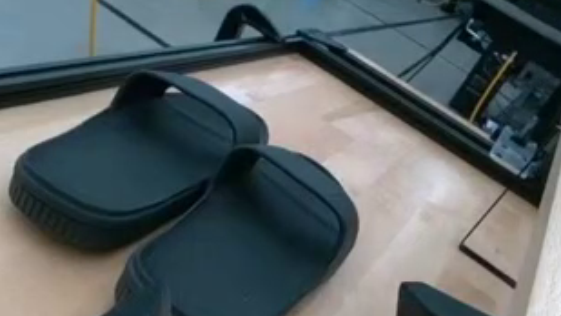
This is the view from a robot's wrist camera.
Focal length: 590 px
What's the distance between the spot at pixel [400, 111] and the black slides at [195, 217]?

48.7 cm.

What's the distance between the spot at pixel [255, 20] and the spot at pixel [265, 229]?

44.0 cm.

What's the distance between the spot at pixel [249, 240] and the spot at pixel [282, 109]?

27.3 cm.

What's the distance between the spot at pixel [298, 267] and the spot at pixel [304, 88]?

37.5 cm.

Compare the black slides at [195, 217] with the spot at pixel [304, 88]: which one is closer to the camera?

The black slides at [195, 217].

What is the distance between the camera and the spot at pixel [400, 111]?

77.9 cm.

